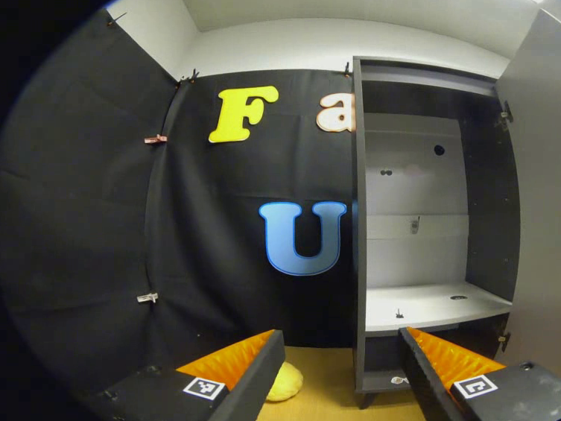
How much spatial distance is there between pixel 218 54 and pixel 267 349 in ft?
4.90

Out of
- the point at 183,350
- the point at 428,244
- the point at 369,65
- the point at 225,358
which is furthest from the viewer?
the point at 183,350

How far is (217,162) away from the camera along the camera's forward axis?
35.78 inches

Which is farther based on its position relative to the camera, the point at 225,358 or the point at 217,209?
the point at 217,209

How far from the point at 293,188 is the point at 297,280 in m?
0.37

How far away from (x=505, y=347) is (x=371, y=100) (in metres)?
0.81

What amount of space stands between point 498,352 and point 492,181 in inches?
20.06

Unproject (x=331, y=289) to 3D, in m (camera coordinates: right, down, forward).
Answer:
(0.171, 0.317, 0.782)

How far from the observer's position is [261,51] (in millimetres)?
1011

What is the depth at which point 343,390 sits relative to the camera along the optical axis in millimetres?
480

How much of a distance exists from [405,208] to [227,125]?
777mm

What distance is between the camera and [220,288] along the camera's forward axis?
855mm

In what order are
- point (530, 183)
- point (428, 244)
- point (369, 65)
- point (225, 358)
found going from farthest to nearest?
point (428, 244) → point (369, 65) → point (530, 183) → point (225, 358)

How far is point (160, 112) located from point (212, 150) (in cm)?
37.9

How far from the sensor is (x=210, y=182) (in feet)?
2.96

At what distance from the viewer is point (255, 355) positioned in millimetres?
115

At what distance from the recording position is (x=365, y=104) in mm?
594

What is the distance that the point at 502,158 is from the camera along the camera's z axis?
14.42 inches

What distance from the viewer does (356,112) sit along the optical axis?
40.2 cm

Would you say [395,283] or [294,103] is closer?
[395,283]

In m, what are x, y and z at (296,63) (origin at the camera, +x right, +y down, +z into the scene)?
(0.025, -0.812, 0.964)

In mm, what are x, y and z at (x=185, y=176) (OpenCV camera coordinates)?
(-394, -153, 912)

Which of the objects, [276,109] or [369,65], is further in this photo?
[276,109]
